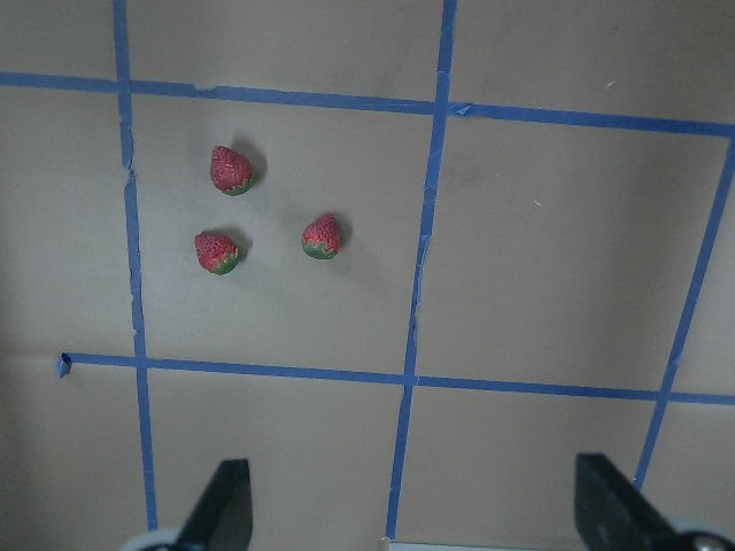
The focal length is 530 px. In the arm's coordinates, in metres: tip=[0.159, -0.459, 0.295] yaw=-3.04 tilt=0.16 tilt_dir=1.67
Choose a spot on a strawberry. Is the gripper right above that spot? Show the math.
Strawberry: at (319, 240)
Where the gripper would land: (386, 255)
Gap right in the picture ≈ -0.052 m
Gap up in the picture ≈ 0.020 m
Picture right, in the arm's axes = (cos(yaw), sin(yaw)) = (cos(-3.04), sin(-3.04)) = (-0.995, -0.101)
Picture up, in the arm's axes = (-sin(yaw), cos(yaw)) = (0.101, -0.995)
Move = gap right × picture right + gap up × picture up = -0.052 × (-0.995, -0.101) + 0.020 × (0.101, -0.995) = (0.054, -0.015) m
New position = tip + move = (0.159, -0.459) + (0.054, -0.015) = (0.213, -0.474) m
Length of the move = √(0.054² + (-0.015)²) = 0.056 m
Lined up (within 0.02 m)? 0.056 ≥ 0.02, so no
